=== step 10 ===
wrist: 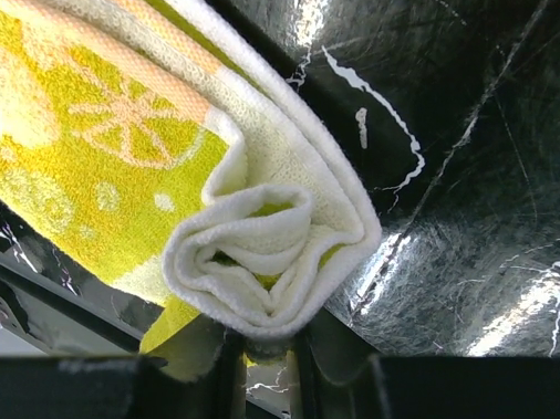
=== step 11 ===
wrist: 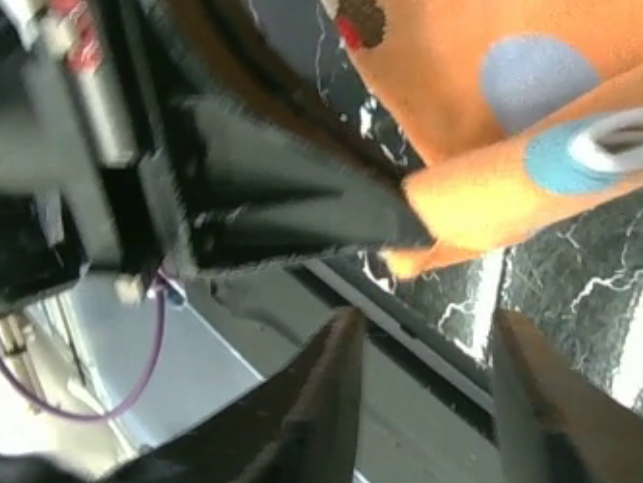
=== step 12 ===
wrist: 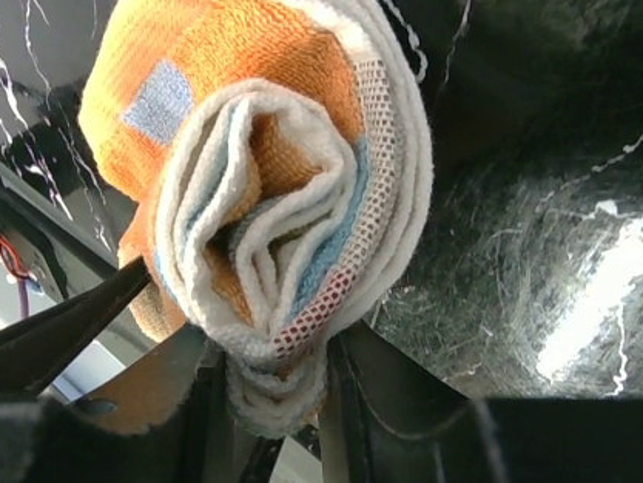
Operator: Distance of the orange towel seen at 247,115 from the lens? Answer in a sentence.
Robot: Relative to the camera, the orange towel seen at 247,115 sits at a depth of 10.6 cm.
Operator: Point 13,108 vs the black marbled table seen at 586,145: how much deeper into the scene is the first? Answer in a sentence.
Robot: Relative to the black marbled table seen at 586,145, point 13,108 is further back by 17.7 cm.
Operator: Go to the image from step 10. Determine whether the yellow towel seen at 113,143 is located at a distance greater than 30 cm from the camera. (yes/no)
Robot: no
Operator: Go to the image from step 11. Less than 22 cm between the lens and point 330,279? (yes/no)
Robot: no
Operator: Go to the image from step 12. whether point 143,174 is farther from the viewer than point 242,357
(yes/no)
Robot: yes
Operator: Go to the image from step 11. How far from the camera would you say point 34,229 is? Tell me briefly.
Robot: Point 34,229 lies at roughly 52.8 cm from the camera.
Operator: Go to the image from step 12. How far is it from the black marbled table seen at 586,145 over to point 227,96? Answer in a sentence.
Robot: From the black marbled table seen at 586,145 to point 227,96 it is 6.5 cm.
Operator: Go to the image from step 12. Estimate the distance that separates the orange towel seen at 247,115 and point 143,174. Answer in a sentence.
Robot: Going straight from the orange towel seen at 247,115 to point 143,174 covers 7.7 cm.
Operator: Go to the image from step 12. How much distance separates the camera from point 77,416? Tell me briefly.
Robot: Point 77,416 sits 4.0 cm from the camera.
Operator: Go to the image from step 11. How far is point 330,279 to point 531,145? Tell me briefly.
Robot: Point 330,279 and point 531,145 sit about 23.1 cm from each other.
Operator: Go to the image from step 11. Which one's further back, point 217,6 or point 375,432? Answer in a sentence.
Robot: From the camera's viewpoint, the farther of point 217,6 and point 375,432 is point 375,432.
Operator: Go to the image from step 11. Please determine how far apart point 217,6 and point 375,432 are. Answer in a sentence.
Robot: Measured point to point, point 217,6 and point 375,432 are 29.3 cm apart.
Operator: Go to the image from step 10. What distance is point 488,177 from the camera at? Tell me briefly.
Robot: The scene depth at point 488,177 is 10.3 cm.
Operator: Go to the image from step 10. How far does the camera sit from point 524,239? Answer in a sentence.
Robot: Judging by eye, point 524,239 is 10.9 cm from the camera.
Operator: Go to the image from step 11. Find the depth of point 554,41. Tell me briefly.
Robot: The depth of point 554,41 is 21.9 cm.
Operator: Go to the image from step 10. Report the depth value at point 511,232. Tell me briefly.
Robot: The camera sees point 511,232 at a depth of 10.9 cm.
